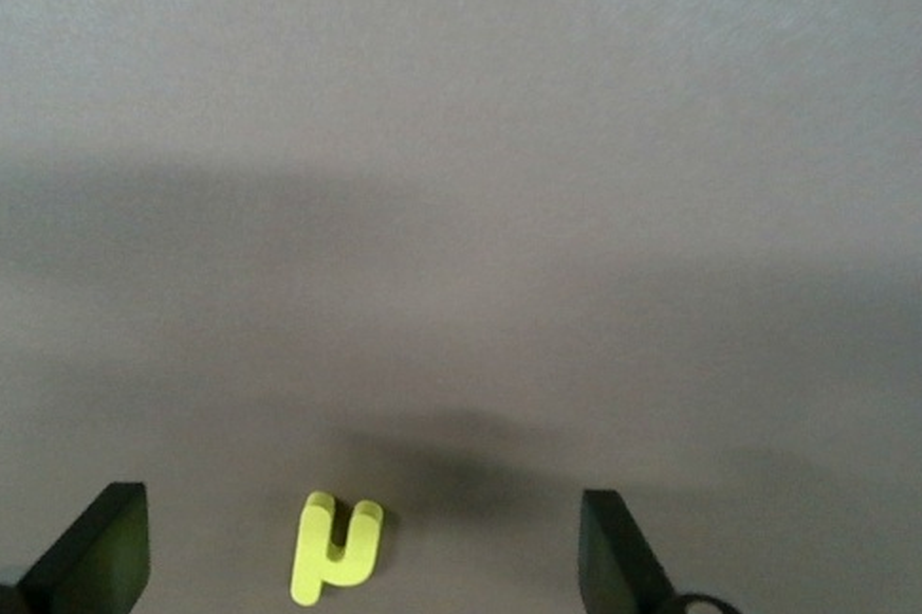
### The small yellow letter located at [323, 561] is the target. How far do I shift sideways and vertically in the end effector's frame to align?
left: 16 mm / down: 34 mm

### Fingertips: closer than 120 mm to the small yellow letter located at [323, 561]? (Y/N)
Y

